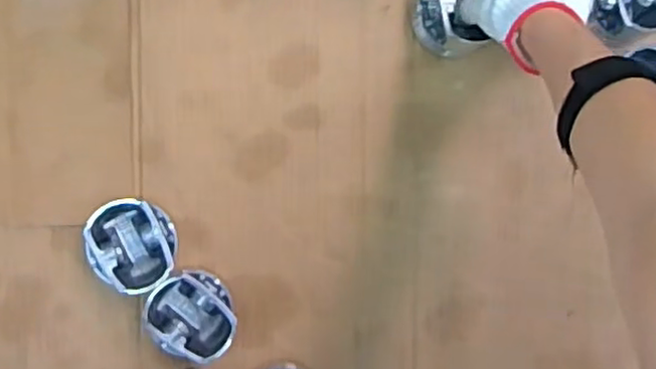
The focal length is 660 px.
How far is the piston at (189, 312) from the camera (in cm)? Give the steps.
Edges: (142, 318), (237, 319)
True span ≈ 8.1 cm
Apparent span = √((237 - 142)² + (319 - 318)²) = 95 px
Depth = focal length · true span / apparent span = 660 · 8.1 / 95 = 56.3 cm
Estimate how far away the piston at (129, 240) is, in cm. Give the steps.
Edges: (129, 197), (129, 295)
True span ≈ 8.3 cm
Apparent span = 295 - 197 = 98 px
Depth = focal length · true span / apparent span = 660 · 8.3 / 98 = 55.9 cm
